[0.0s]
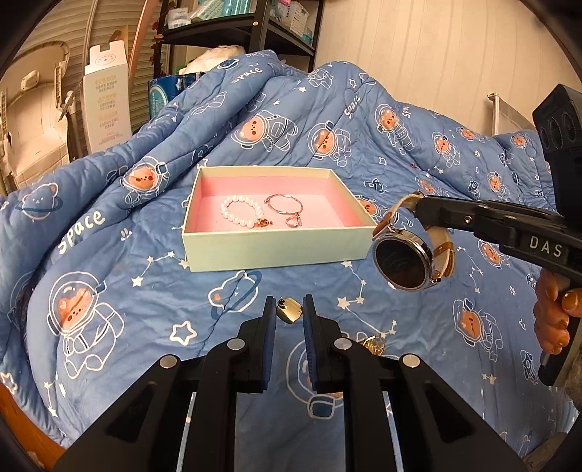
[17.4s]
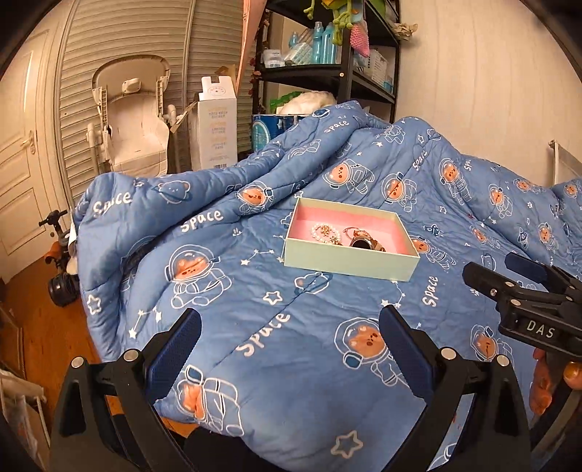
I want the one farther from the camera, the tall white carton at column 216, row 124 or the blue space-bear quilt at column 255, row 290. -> tall white carton
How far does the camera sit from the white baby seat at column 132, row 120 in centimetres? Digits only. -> 89
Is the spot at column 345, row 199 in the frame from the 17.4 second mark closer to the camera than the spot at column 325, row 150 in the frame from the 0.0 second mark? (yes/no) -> no
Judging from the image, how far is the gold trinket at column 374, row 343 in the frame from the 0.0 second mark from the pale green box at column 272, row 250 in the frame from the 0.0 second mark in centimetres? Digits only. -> 13
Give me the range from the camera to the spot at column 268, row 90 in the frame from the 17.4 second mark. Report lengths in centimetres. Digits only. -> 168
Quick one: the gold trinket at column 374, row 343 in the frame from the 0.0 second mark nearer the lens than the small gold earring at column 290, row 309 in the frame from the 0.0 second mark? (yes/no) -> no
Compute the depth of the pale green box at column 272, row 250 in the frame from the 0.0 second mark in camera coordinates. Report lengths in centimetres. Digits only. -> 21
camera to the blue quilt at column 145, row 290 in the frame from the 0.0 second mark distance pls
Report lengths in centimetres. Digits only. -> 17
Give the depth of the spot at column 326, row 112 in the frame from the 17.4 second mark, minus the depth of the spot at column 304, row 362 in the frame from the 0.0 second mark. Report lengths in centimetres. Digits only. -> 40
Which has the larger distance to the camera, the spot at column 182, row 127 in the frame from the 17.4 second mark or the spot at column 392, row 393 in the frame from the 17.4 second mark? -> spot at column 182, row 127 in the frame from the 17.4 second mark
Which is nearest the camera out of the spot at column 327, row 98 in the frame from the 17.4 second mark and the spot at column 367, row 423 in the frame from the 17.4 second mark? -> spot at column 367, row 423 in the frame from the 17.4 second mark
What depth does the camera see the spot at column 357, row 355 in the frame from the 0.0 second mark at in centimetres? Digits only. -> 7
